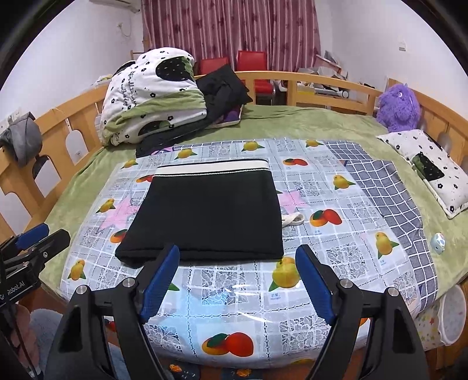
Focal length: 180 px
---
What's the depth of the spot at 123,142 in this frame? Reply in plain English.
That's 81.3 cm.

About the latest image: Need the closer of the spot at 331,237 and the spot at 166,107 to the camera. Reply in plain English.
That's the spot at 331,237.

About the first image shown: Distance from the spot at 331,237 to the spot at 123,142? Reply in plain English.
It comes to 102.8 cm.

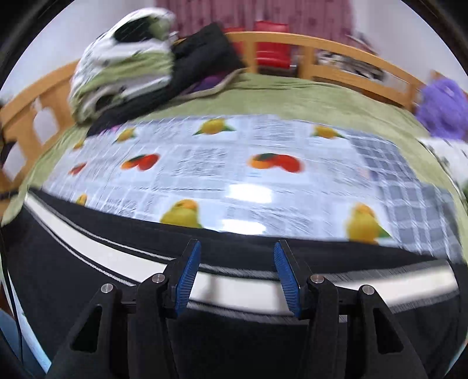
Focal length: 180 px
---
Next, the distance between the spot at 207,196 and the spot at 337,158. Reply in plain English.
That's roughly 22.8 cm.

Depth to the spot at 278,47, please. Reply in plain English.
The camera is 132.8 cm from the spot at 278,47.

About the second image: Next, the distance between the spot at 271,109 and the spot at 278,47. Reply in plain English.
Just about 161.8 cm.

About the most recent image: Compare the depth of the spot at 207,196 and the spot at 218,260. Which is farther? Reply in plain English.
The spot at 207,196.

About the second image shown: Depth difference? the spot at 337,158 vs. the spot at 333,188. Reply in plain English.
Around 4.3 cm, I think.

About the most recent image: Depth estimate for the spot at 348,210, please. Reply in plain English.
Somewhere near 20.7 cm.

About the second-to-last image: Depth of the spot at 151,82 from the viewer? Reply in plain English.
I'd estimate 59.8 cm.

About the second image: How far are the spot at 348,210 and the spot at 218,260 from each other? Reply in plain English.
Roughly 17.5 cm in a straight line.

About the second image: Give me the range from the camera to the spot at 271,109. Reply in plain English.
Maybe 44.1 cm.

